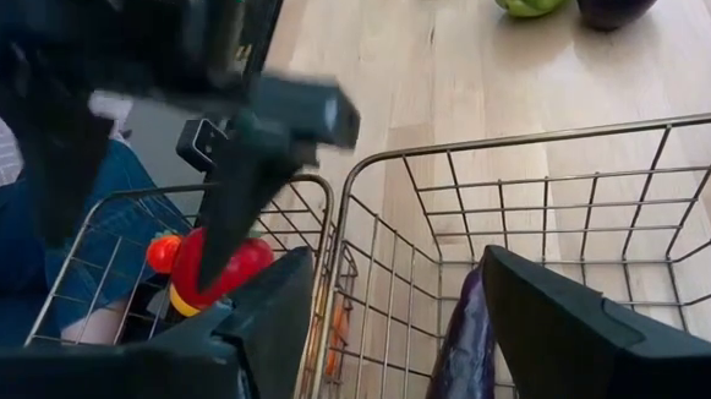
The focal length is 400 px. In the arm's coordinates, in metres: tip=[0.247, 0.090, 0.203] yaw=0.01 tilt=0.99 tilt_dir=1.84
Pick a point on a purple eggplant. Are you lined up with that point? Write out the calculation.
Purple eggplant: at (460, 393)
Spot straight below the gripper: (477, 374)
Gap right in the image ≈ -0.012 m
Gap up in the image ≈ -0.011 m
Image right, in the arm's axes = (cos(yaw), sin(yaw)) = (cos(0.01), sin(0.01)) = (1.000, 0.010)
Image up, in the arm's axes = (-sin(yaw), cos(yaw)) = (-0.010, 1.000)
Move = gap right × image right + gap up × image up = -0.012 × (1.000, 0.010) + (-0.011) × (-0.010, 1.000) = (-0.012, -0.011) m
Target = tip + move = (0.247, 0.090) + (-0.012, -0.011) = (0.235, 0.079) m
Distance to move = √((-0.012)² + (-0.011)²) = 0.016 m
Lined up (within 0.02 m)? 0.016 < 0.02, so yes
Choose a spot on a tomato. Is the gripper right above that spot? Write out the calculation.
Tomato: at (164, 246)
Spot straight below the gripper: (477, 374)
Gap right in the image ≈ -0.239 m
Gap up in the image ≈ 0.109 m
Image right, in the arm's axes = (cos(yaw), sin(yaw)) = (cos(0.01), sin(0.01)) = (1.000, 0.010)
Image up, in the arm's axes = (-sin(yaw), cos(yaw)) = (-0.010, 1.000)
Move = gap right × image right + gap up × image up = -0.239 × (1.000, 0.010) + 0.109 × (-0.010, 1.000) = (-0.240, 0.107) m
Target = tip + move = (0.247, 0.090) + (-0.240, 0.107) = (0.007, 0.197) m
Distance to move = √((-0.240)² + 0.107²) = 0.263 m
Lined up (within 0.02 m)? 0.263 ≥ 0.02, so no
